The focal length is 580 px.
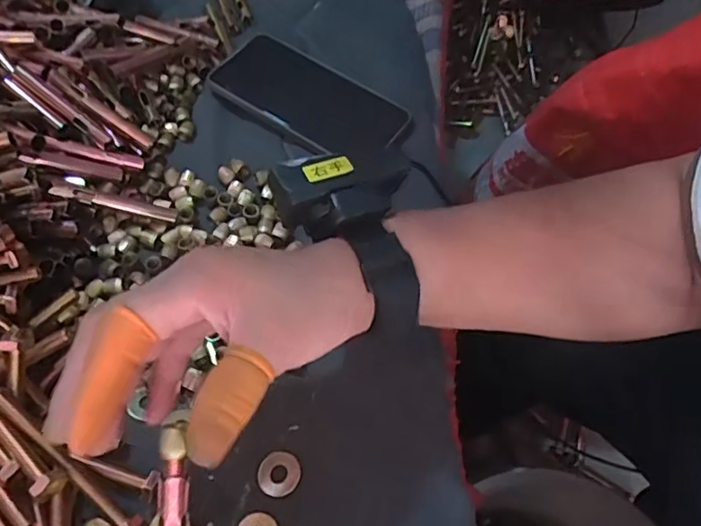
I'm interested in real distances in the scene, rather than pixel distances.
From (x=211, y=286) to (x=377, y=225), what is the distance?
0.090 metres

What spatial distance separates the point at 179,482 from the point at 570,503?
501 mm

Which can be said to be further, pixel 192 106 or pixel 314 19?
pixel 314 19

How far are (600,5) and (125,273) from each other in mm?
1069

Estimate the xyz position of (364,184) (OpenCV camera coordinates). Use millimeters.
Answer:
(7, -40, 291)

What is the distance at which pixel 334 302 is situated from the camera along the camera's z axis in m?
0.254

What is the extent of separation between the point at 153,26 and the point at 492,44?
0.797m

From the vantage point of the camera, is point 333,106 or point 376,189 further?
point 333,106

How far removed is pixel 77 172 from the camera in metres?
0.404

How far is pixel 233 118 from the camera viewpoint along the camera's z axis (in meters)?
0.478

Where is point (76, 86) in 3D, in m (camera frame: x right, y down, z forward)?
(-0.203, -0.131, 0.425)

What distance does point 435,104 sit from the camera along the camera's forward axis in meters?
0.510

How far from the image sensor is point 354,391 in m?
0.342

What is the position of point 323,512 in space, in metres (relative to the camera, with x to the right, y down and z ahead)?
(-0.015, 0.139, 0.319)

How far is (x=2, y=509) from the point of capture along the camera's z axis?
1.002ft

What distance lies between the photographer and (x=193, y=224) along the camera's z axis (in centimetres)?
41.6

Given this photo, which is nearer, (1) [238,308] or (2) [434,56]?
(1) [238,308]

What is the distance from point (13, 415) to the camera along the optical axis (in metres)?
0.306

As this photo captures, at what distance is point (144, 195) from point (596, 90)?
355 mm

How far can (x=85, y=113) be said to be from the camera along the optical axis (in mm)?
419

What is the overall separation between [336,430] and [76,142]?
27.6cm

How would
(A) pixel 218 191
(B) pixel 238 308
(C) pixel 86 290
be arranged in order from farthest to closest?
(A) pixel 218 191, (C) pixel 86 290, (B) pixel 238 308

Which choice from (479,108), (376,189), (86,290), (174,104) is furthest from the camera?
(479,108)
